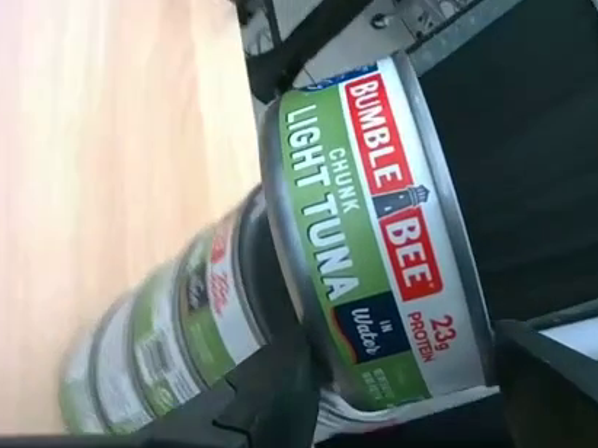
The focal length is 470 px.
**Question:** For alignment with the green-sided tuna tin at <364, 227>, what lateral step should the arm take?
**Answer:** 1.1 cm to the left

